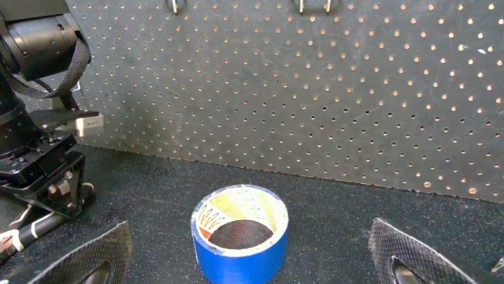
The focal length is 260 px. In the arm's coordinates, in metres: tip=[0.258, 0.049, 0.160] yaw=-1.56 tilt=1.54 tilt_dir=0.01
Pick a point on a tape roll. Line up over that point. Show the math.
Tape roll: at (240, 233)
Going straight down, the gripper lands: below the image
Error right in the image ≈ -0.015 m
Error up in the image ≈ 0.129 m
Image right, in the arm's axes = (cos(yaw), sin(yaw)) = (cos(-1.56), sin(-1.56)) = (0.011, -1.000)
Image up, in the arm's axes = (-sin(yaw), cos(yaw)) = (1.000, 0.011)
Move = error right × image right + error up × image up = -0.015 × (0.011, -1.000) + 0.129 × (1.000, 0.011) = (0.129, 0.016) m
New position = tip + move = (0.258, 0.049) + (0.129, 0.016) = (0.387, 0.065) m
Length of the move = √(0.129² + 0.016²) = 0.130 m
Lined up already (within 0.02 m)? 0.130 ≥ 0.02, so no
